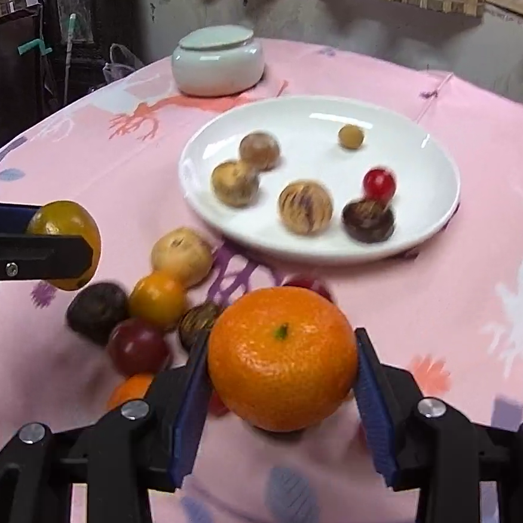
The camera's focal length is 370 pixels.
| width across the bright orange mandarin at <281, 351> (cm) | 4 |
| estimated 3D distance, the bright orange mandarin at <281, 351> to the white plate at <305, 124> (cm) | 36 |
